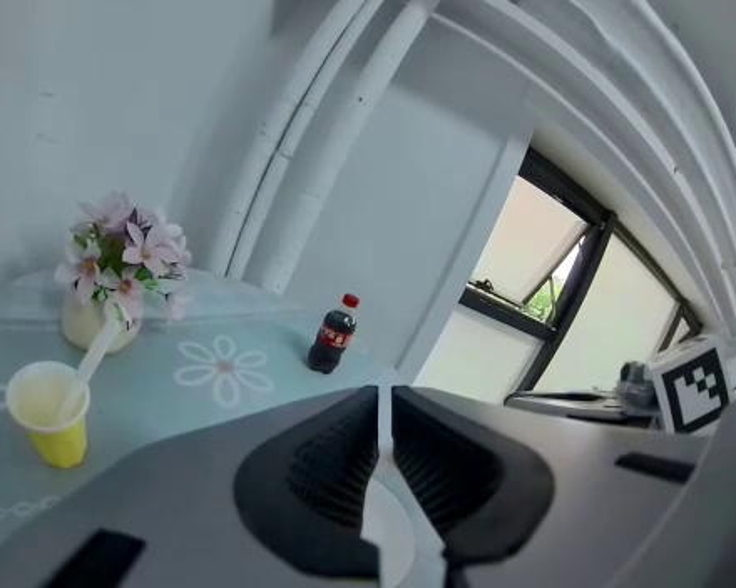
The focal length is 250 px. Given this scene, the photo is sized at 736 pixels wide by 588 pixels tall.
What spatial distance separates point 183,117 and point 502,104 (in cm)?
115.3

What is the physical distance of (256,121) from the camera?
69.1cm

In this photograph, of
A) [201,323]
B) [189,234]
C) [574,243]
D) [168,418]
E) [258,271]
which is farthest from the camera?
[574,243]

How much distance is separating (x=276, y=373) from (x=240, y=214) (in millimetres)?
478

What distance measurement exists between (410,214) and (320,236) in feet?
1.108

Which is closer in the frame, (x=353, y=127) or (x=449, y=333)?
(x=353, y=127)

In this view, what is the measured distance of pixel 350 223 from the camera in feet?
2.856

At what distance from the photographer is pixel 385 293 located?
966 mm

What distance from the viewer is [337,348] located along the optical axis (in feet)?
1.502

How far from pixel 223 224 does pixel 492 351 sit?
1.515 metres

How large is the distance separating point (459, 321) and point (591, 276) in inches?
36.62

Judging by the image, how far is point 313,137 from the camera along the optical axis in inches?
24.34

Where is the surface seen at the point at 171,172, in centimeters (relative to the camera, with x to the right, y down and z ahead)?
(-65.9, -38.7, 66.2)

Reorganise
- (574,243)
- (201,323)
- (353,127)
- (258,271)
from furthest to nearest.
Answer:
(574,243) → (258,271) → (353,127) → (201,323)

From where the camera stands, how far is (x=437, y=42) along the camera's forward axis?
0.693 metres

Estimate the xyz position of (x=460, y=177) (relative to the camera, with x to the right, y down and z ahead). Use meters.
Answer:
(0.351, -0.436, 0.858)

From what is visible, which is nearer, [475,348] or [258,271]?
[258,271]

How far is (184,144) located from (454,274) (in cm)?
107.9

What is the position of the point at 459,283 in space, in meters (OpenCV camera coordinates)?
(0.361, -0.040, 0.966)

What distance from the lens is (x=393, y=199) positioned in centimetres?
86.2

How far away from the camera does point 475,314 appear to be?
134.5cm

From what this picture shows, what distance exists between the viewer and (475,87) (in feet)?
2.463

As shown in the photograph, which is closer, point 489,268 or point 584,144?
point 584,144
